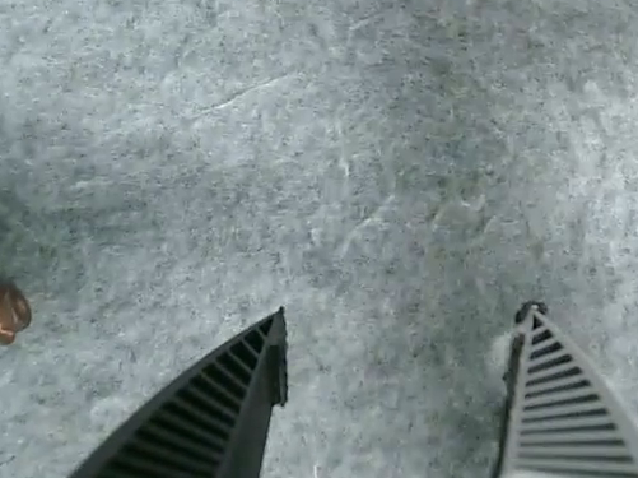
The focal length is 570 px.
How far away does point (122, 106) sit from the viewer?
212mm

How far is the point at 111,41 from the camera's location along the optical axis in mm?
215

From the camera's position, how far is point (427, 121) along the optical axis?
231 millimetres

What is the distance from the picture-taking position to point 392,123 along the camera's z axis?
0.751 feet

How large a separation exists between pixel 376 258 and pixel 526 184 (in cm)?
7.1

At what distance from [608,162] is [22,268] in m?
0.232

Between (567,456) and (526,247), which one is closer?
(567,456)

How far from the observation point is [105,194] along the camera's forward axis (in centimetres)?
20.7

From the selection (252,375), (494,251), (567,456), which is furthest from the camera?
(494,251)

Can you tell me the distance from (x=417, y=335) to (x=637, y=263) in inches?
3.98

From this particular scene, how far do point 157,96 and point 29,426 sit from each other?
0.403ft

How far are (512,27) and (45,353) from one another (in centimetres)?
22.2

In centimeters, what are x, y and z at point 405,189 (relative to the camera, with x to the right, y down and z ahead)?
(3.4, -1.9, 22.5)

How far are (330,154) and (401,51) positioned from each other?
5.4 cm

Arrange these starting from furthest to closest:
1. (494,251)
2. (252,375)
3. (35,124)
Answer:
(494,251)
(35,124)
(252,375)

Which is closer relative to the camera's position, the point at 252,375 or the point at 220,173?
the point at 252,375

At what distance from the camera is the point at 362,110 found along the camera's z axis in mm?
228

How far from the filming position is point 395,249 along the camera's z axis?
0.726ft

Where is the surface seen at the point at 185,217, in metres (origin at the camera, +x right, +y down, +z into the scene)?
(-0.049, -0.008, 0.210)

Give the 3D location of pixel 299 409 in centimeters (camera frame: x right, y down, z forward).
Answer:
(-0.7, 6.2, 20.7)

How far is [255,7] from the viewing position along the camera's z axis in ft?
0.746

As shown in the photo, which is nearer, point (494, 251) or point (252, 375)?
point (252, 375)

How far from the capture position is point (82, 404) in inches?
7.69
